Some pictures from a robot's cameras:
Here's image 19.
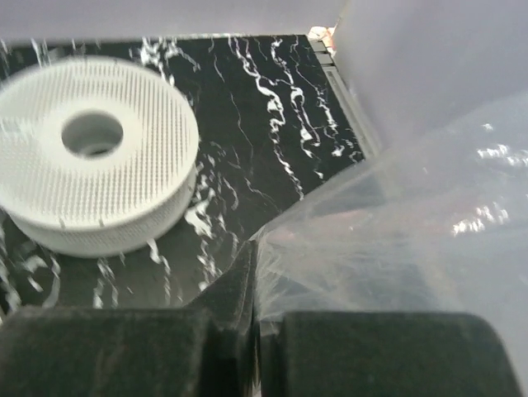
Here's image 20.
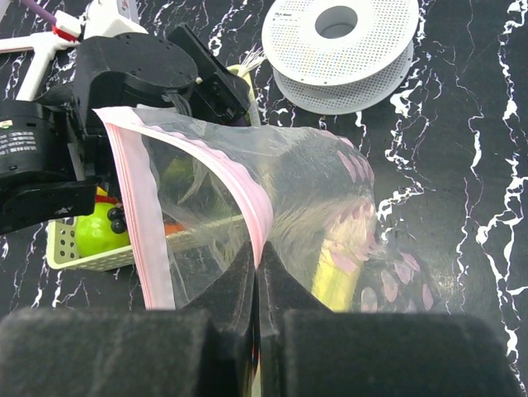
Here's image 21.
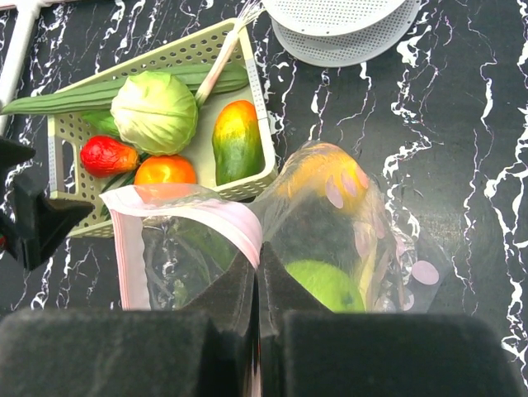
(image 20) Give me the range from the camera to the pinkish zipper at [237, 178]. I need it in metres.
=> 0.126 m
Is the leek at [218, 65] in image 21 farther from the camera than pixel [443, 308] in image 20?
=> yes
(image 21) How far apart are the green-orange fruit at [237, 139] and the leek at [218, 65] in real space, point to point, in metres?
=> 0.102 m
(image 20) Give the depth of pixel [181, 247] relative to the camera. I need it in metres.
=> 0.177 m
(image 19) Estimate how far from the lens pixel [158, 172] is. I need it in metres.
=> 0.332 m
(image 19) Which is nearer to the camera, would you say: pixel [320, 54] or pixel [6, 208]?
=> pixel [6, 208]
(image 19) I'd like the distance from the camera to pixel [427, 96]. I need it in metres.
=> 0.442 m
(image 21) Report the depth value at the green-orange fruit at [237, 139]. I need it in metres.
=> 0.425 m
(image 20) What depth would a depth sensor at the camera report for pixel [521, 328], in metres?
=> 0.355 m
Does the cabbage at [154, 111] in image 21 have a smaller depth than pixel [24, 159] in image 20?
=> no
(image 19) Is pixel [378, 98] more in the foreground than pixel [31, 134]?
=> no
